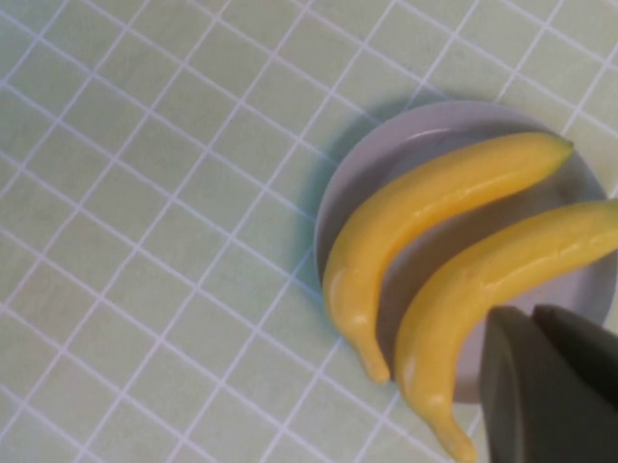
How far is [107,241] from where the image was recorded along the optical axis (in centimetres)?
39.1

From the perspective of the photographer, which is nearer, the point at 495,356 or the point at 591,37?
the point at 495,356

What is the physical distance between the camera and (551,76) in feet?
1.32

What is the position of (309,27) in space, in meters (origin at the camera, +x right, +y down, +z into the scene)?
(0.002, -0.151, 0.411)

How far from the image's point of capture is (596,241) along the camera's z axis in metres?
0.33

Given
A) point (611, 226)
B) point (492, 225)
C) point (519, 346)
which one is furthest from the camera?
point (492, 225)

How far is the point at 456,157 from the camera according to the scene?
1.163 feet

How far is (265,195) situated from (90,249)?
121 millimetres

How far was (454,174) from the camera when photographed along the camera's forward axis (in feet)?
1.14

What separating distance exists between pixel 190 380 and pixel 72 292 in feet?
0.32

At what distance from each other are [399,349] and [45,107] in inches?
11.35

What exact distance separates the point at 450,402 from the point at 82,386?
8.99 inches

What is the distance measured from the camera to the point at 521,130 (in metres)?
0.38

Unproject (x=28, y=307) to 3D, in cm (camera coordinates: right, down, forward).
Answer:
(-18.2, 4.1, 38.6)

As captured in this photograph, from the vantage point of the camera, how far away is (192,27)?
41.3 centimetres

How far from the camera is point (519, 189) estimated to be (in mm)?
359

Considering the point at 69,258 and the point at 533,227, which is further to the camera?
the point at 69,258

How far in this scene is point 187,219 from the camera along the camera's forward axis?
0.39 m

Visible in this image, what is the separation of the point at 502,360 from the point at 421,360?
0.23m

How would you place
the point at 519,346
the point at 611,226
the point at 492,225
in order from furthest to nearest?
the point at 492,225, the point at 611,226, the point at 519,346

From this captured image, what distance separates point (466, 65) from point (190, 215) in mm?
215

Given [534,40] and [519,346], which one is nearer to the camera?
[519,346]

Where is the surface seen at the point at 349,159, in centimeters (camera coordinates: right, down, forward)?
(2.8, -5.7, 39.1)
